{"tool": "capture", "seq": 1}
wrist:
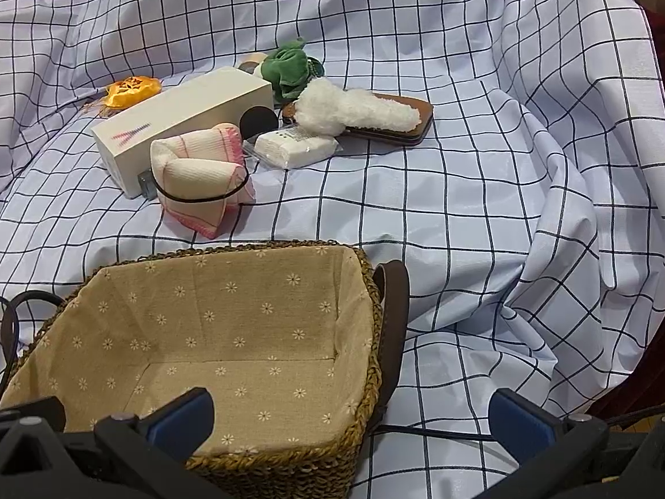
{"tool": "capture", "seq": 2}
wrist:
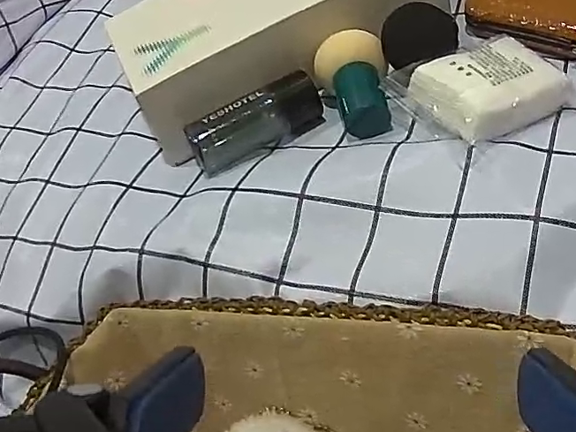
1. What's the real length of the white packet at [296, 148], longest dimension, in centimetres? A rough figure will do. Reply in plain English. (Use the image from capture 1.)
The span of the white packet at [296, 148] along its longest direction is 7 centimetres.
